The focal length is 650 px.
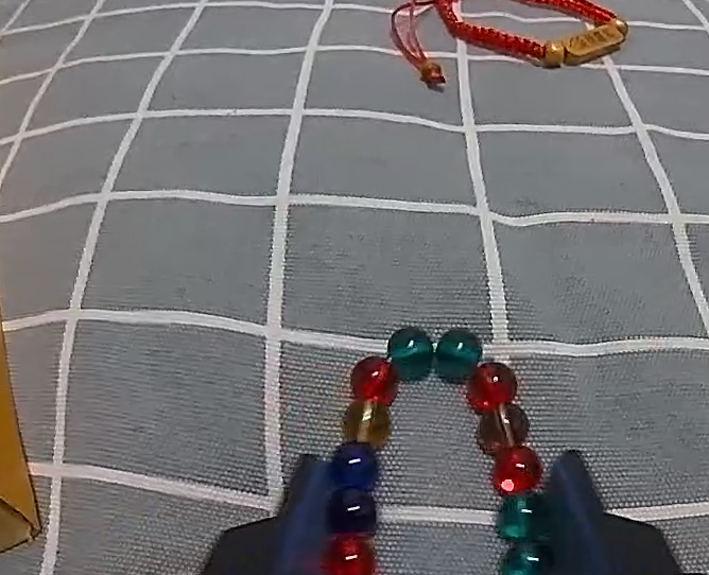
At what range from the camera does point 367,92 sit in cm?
18.8

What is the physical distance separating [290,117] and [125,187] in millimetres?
50

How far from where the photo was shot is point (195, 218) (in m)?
0.16

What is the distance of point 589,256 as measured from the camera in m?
0.14

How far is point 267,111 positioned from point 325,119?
0.02 m

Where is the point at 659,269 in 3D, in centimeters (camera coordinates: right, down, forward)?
(7.1, -0.5, 14.1)

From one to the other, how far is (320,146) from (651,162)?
9.0 centimetres

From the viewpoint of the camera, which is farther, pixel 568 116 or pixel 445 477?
pixel 568 116

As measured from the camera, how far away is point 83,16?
0.794 ft

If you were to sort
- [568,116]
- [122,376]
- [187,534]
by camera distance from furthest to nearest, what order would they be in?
1. [568,116]
2. [122,376]
3. [187,534]

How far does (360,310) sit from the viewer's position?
14.1 centimetres

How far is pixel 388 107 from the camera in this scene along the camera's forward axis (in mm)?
183

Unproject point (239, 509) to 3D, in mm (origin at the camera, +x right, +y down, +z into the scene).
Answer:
(-22, 41, 116)

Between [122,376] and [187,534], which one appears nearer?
[187,534]

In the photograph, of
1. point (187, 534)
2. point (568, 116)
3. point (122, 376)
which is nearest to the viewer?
point (187, 534)

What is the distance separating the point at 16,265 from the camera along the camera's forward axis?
0.524ft

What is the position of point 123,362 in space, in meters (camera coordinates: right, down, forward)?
(-0.051, 0.016, 0.136)

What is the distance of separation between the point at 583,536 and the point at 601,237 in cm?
8.4

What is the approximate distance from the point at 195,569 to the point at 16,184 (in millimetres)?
133

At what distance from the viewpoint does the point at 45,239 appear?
0.533 feet

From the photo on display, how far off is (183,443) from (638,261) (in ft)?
0.36

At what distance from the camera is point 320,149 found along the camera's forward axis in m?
0.17
